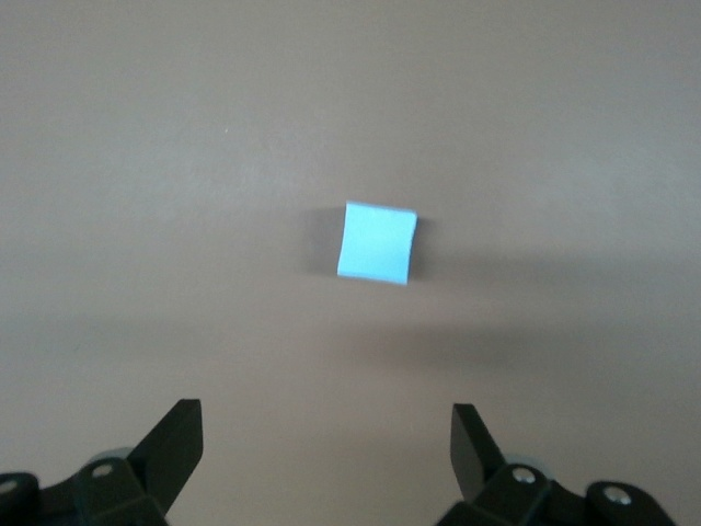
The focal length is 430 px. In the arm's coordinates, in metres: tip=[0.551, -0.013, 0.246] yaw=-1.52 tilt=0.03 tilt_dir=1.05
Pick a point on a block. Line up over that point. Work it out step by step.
Block: pixel (375, 242)
Going straight down, the gripper lands at: (349, 312)
Error right in the picture ≈ 0.025 m
Error up in the picture ≈ 0.069 m
Picture right, in the arm's axes = (cos(yaw), sin(yaw)) = (cos(-1.52), sin(-1.52)) = (0.051, -0.999)
Picture up, in the arm's axes = (-sin(yaw), cos(yaw)) = (0.999, 0.051)
Move = error right · picture right + error up · picture up = 0.025 · (0.051, -0.999) + 0.069 · (0.999, 0.051) = (0.070, -0.021) m
Target = tip + move = (0.551, -0.013) + (0.070, -0.021) = (0.621, -0.034) m
Length of the move = √(0.070² + (-0.021)²) = 0.073 m
Lined up before the move (within 0.02 m)? 0.073 ≥ 0.02, so no
